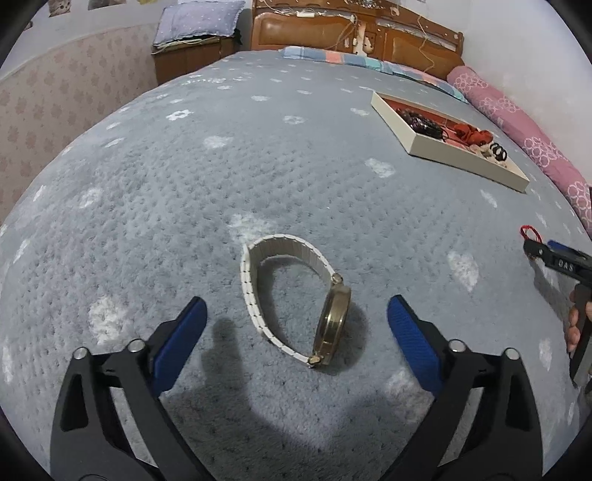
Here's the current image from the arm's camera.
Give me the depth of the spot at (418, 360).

70 mm

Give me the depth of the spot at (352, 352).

119 mm

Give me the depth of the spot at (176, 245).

151 mm

